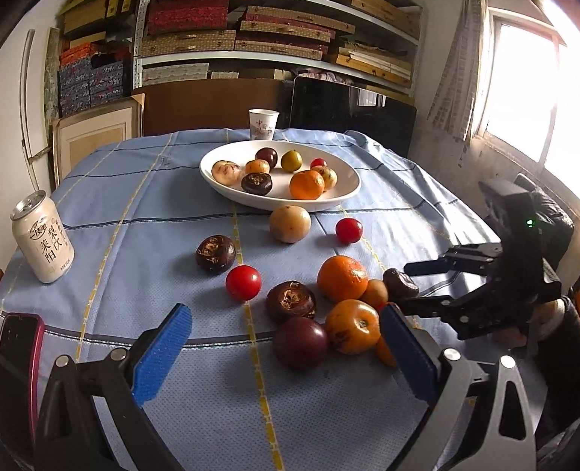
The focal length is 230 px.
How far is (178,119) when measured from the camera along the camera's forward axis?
108.0 centimetres

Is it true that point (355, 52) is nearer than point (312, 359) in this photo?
No

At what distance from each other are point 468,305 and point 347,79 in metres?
1.675

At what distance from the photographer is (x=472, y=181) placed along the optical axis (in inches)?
45.68

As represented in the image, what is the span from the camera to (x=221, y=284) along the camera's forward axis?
204 mm

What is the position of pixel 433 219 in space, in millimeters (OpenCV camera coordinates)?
(257, -30, 355)

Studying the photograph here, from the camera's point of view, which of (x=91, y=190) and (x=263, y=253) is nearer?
(x=263, y=253)

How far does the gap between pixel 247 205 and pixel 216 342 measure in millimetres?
171

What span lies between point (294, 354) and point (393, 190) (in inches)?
15.95

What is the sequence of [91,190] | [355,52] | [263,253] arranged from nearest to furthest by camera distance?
[263,253] < [91,190] < [355,52]

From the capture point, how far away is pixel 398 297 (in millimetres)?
196

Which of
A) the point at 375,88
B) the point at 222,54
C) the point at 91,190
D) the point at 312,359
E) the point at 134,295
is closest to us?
the point at 312,359

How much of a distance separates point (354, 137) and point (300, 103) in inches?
25.06

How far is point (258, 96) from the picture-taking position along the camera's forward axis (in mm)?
1164

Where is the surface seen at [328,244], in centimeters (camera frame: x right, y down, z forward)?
(4.6, 1.1, 27.0)

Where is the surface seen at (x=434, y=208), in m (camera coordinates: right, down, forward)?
(0.270, -0.052, 0.368)

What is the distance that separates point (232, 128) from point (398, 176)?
3.548 feet

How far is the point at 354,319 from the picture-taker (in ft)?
0.507

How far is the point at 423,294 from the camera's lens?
0.226m

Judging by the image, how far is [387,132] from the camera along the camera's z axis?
55.88 inches

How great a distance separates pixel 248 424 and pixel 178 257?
0.567 feet

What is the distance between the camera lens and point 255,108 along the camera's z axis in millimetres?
1201

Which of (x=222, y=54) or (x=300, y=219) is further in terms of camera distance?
(x=222, y=54)
